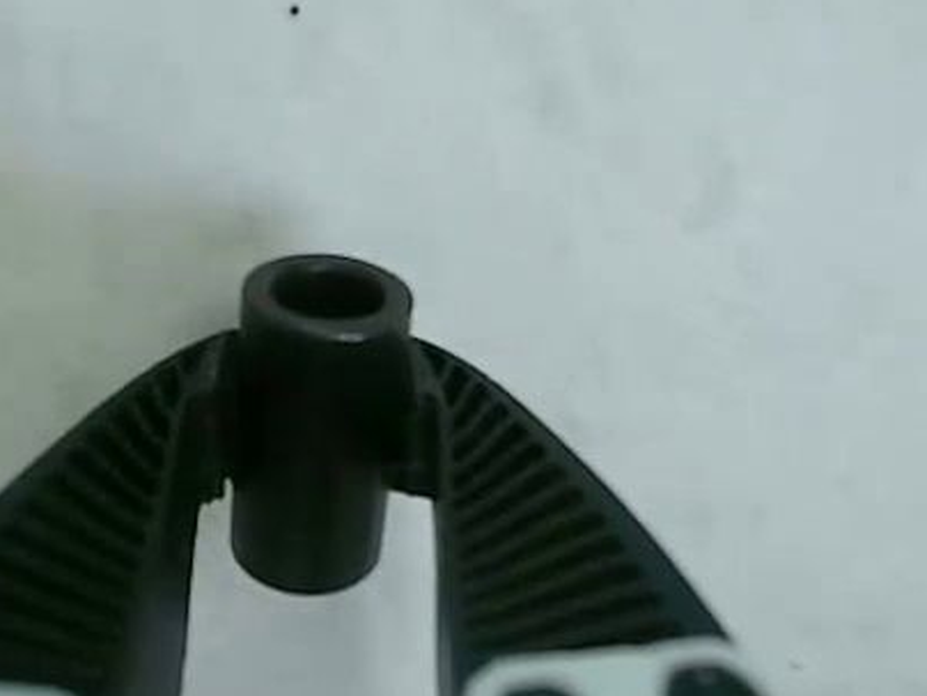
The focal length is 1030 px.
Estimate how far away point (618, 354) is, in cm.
13.6
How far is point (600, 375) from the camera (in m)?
0.136
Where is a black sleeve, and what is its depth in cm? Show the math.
Location: (324, 439)
Edge pixels: (331, 256), (331, 591)
Size in the image = 591 − 256 = 335 px
True size ≈ 4.1 cm
Depth = focal length × true size ÷ size in the image = 1030 × 4.1 ÷ 335 = 12.6 cm
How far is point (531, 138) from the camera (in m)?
0.129
